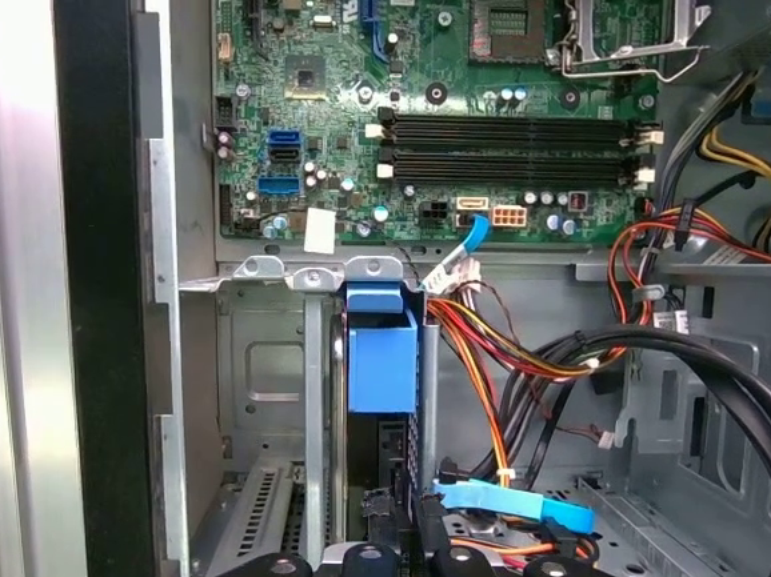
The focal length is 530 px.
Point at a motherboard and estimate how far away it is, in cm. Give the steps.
Location: (408, 119)
Endpoints: (215, 122), (651, 122)
Size in the image = 651 - 215 = 436 px
Physical size ≈ 23.7 cm
Distance = focal length × physical size / size in the image = 530 × 23.7 / 436 = 28.8 cm
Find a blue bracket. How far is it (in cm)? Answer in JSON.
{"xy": [474, 493], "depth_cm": 22.6}
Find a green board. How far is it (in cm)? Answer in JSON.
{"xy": [319, 103], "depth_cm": 29.0}
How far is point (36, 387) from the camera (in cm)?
31.8
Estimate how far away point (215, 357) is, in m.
0.31
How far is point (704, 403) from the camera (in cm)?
32.5
